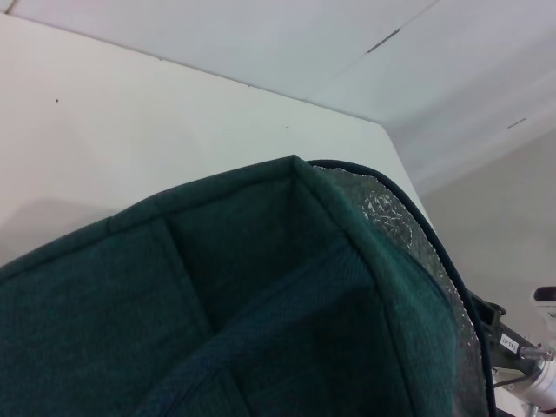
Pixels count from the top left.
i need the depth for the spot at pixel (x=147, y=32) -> From the viewpoint of this photo, the spot at pixel (x=147, y=32) is 45.1 centimeters away.
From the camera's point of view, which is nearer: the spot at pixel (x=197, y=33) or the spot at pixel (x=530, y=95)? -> Between the spot at pixel (x=197, y=33) and the spot at pixel (x=530, y=95), the lens is nearest to the spot at pixel (x=197, y=33).
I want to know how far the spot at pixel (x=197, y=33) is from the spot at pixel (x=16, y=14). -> The spot at pixel (x=16, y=14) lies at a distance from the spot at pixel (x=197, y=33) of about 15.0 centimeters.
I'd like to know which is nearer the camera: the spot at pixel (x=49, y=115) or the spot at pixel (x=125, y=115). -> Comparing how far the spot at pixel (x=49, y=115) and the spot at pixel (x=125, y=115) are from the camera, the nearer is the spot at pixel (x=49, y=115).
